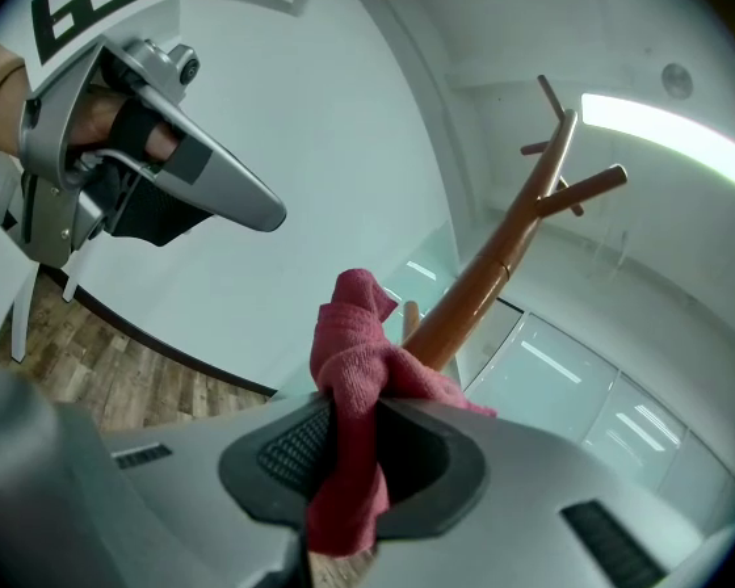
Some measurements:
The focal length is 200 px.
<question>Does the cloth at (348, 394) appear deeper in the image than the pole at (488, 290)? Write 1 for yes and 0 for no.</question>
<answer>0</answer>
<question>Does the surface at (250, 337) appear deeper in the image than the surface at (298, 404)? Write 1 for yes and 0 for no.</question>
<answer>1</answer>
<question>Does the surface at (469, 323) appear deeper in the image than the surface at (523, 414)? Write 1 for yes and 0 for no.</question>
<answer>0</answer>
<question>Does the surface at (512, 391) appear deeper in the image than the surface at (250, 395)? Write 1 for yes and 0 for no.</question>
<answer>1</answer>
<question>Say how far the cloth at (348, 394) is from the surface at (512, 391). Measure in inches. Roughly is fine. Number only.</question>
<answer>84</answer>
